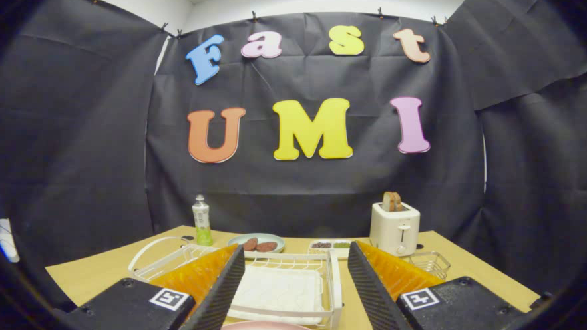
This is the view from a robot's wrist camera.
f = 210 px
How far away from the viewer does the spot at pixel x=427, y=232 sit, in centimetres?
74.5 cm.
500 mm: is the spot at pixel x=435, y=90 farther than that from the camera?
Yes.
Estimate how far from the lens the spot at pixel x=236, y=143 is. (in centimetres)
95.8 cm.
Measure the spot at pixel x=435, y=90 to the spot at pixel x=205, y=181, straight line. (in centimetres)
125.7 cm.
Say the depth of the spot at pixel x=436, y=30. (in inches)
33.0 in.
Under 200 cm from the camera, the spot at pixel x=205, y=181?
Yes.
